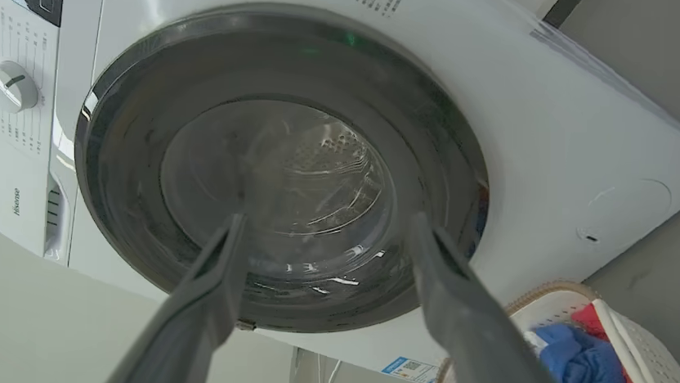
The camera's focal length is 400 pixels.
I want the one farther from the camera, the spot at (262, 106) or the spot at (342, 42).
spot at (262, 106)

What is the depth value of the door at (442, 141)? (Unit: centimetres) Number only.
41.4

Tell me the distance from the viewpoint to the spot at (172, 75). (Unit: centimetres) Number only.
38.0

From this vantage point, how far off is the spot at (362, 120)? (Unit: centimetres) Number only.
42.1

distance from camera to the spot at (524, 39)? (Unit: centimetres) Number only.
38.8

I need to know which is nearer the camera, the spot at (364, 199) or the spot at (496, 105).
spot at (496, 105)

Quick check: how far is the door at (442, 141) from the spot at (362, 120)? (Unit: centimetres) Number only.
8.4

How far would I have to move to get from the spot at (262, 106) to the spot at (172, 75) in a straight line? (Unit: centimetres) Number only.
10.0

